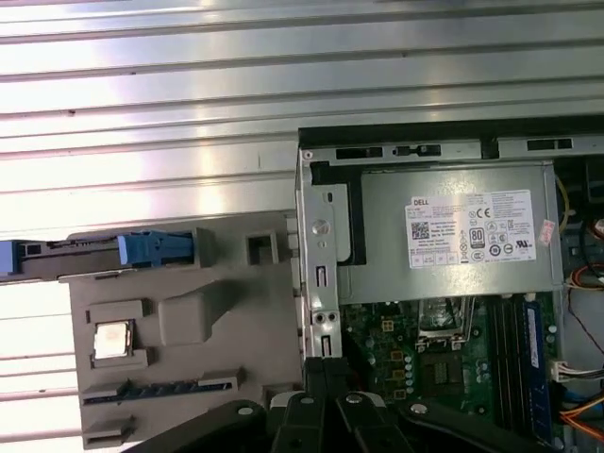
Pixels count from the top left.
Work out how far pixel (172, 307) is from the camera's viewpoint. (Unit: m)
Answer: Close to 0.229 m.
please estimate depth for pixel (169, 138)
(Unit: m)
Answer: It's roughly 0.381 m from the lens.
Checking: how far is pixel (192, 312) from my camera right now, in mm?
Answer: It's roughly 229 mm from the lens.
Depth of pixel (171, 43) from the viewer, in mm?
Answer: I'd say 385 mm.
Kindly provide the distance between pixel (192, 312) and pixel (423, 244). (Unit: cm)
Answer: approx 14.5 cm
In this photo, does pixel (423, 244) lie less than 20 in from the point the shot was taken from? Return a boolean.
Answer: true
